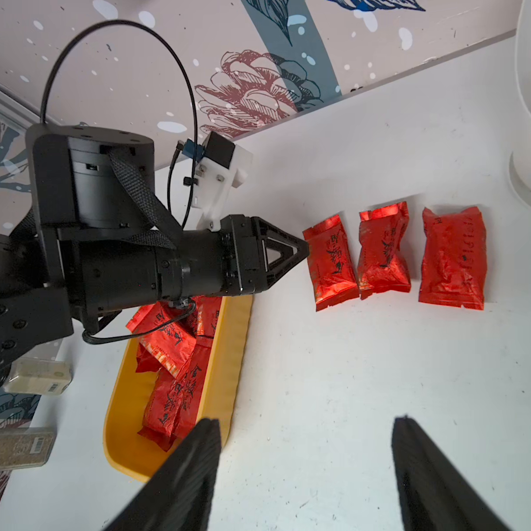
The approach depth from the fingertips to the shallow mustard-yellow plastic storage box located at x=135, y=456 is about 15.2 cm.
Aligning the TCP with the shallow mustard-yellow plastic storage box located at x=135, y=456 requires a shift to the left.
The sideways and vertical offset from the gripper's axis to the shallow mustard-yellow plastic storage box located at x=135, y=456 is 19.8 cm to the left and 25.6 cm down.
